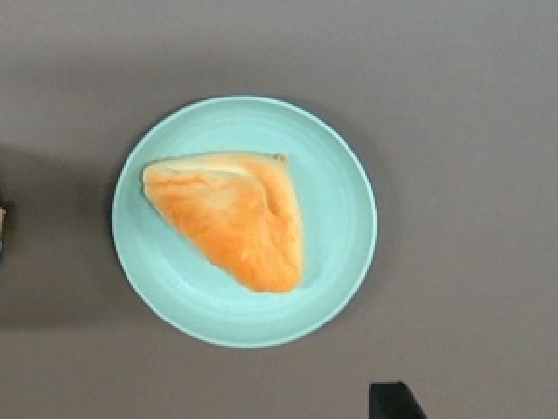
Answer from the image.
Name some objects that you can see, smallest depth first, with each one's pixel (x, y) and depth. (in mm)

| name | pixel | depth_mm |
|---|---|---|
| bread slice | [240, 211] | 536 |
| light green plate | [167, 273] | 594 |

